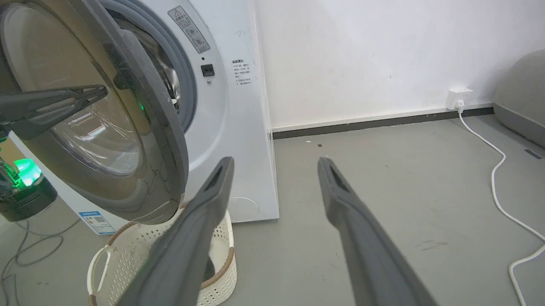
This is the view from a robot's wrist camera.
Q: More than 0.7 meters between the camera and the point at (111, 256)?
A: no
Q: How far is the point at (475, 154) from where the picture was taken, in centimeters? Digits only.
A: 79.3
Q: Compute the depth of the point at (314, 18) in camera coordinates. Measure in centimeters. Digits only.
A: 76.1
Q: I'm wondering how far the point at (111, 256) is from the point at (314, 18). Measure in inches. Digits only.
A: 37.8
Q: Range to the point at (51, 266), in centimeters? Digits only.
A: 60.7
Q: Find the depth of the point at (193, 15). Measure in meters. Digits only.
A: 0.343
